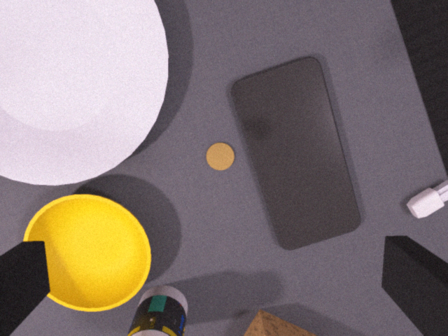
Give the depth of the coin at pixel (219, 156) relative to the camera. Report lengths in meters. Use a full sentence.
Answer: Seen from the camera, the coin at pixel (219, 156) lies at a depth of 0.279 m.
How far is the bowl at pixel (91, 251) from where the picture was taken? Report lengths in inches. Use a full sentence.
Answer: Looking through the camera, the bowl at pixel (91, 251) is about 11.5 in away.
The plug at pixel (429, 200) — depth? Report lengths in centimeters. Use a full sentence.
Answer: From where the picture was taken, the plug at pixel (429, 200) is about 27.9 cm away.
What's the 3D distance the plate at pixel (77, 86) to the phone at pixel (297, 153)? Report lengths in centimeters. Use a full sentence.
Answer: The straight-line distance between the plate at pixel (77, 86) and the phone at pixel (297, 153) is 17.9 cm.
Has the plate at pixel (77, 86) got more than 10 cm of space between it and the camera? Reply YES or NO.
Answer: YES
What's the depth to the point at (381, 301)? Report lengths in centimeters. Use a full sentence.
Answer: Measured from the camera, the point at (381, 301) is 31.2 cm away.
